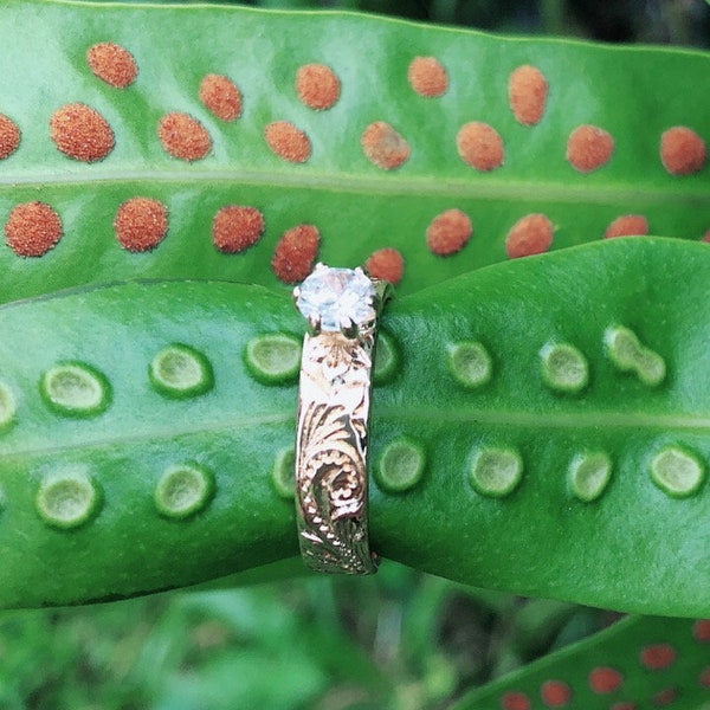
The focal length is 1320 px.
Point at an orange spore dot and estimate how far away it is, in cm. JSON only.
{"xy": [81, 133], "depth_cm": 11.6}
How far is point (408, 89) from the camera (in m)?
0.127
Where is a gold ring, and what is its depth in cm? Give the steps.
Pixel: (336, 418)
Edge pixels: (331, 572), (339, 269)
Size in pixels = √((339 - 331)² + (572 - 269)²) = 303 px
Real size ≈ 2.3 cm
Depth = focal length × real size / size in pixels = 1320 × 2.3 / 303 = 10.0 cm
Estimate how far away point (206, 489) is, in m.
0.100
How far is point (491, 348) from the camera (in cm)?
10.6
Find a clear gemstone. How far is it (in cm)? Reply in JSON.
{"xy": [336, 297], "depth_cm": 9.9}
